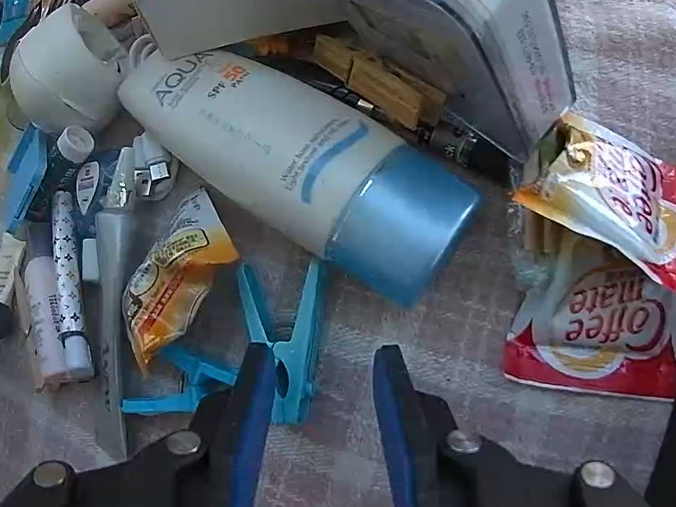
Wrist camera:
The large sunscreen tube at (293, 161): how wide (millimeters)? Approx. 44 mm.
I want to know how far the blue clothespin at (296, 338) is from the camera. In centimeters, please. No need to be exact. Approx. 13 cm.
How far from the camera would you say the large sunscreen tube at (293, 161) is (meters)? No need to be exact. Approx. 0.13 m.
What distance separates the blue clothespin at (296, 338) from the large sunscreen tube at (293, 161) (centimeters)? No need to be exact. Approx. 5 cm.
